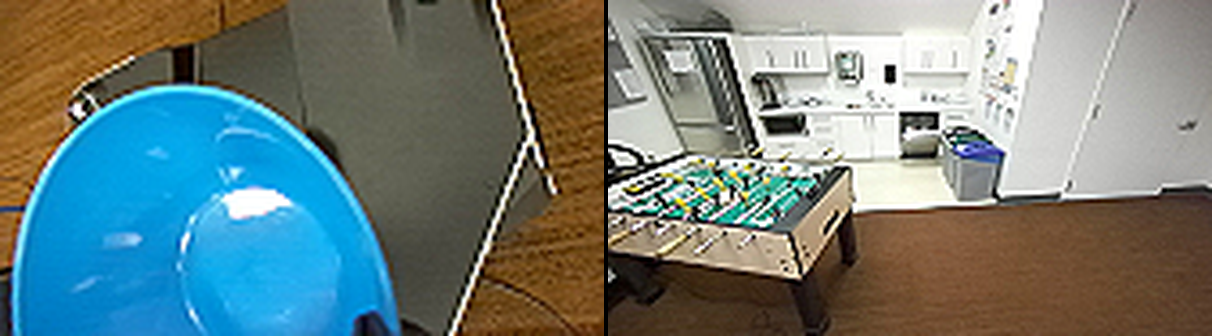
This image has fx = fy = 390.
between the spot at (x=221, y=252) and the spot at (x=476, y=58) which is further from camera
Options: the spot at (x=221, y=252) | the spot at (x=476, y=58)
-> the spot at (x=476, y=58)
please estimate depth for the spot at (x=377, y=156)
Options: 179mm | 426mm | 116mm | 276mm
-> 426mm
Compute the depth of the bright blue bowl at (x=204, y=239) in camera coordinates.
Options: 697mm | 372mm | 199mm | 1306mm
-> 199mm
